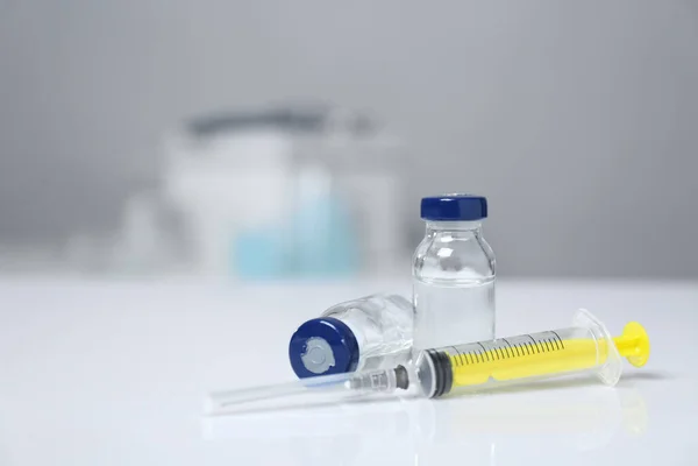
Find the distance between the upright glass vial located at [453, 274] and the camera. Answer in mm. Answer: It's roughly 310 millimetres from the lens.
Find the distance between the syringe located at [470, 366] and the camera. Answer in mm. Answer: It's roughly 289 millimetres from the lens.
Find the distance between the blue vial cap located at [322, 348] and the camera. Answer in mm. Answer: It's roughly 290 millimetres from the lens.
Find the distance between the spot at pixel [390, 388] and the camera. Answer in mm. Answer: It's roughly 291 millimetres from the lens.
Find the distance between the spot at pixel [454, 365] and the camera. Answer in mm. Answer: It's roughly 289 millimetres from the lens.
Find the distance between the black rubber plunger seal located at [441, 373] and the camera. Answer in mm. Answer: It's roughly 288 millimetres from the lens.
